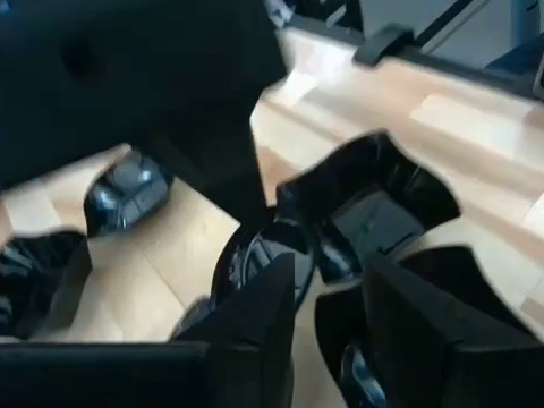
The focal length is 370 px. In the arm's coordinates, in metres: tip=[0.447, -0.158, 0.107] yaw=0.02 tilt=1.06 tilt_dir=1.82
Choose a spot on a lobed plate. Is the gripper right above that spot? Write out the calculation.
Lobed plate: pixel (368, 210)
Spot straight below the gripper: (397, 368)
Error right in the image ≈ -0.002 m
Error up in the image ≈ 0.102 m
Image right, in the arm's axes = (cos(yaw), sin(yaw)) = (cos(0.02), sin(0.02)) = (1.000, 0.020)
Image up, in the arm's axes = (-sin(yaw), cos(yaw)) = (-0.020, 1.000)
Move = error right · image right + error up · image up = -0.002 · (1.000, 0.020) + 0.102 · (-0.020, 1.000) = (-0.004, 0.102) m
Target = tip + move = (0.447, -0.158) + (-0.004, 0.102) = (0.443, -0.056) m
Length of the move = √((-0.004)² + 0.102²) = 0.102 m
Lined up (within 0.02 m)? 0.102 ≥ 0.02, so no
